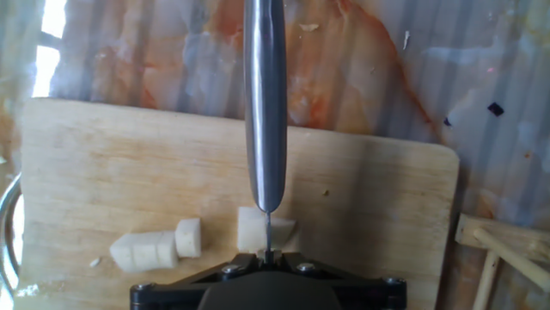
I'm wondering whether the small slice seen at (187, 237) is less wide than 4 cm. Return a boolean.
True
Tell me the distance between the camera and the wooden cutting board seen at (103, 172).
Somewhere near 30.1 cm.
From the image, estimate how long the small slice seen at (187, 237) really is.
Estimated 2.7 cm.
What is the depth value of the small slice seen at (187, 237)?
About 27.5 cm.
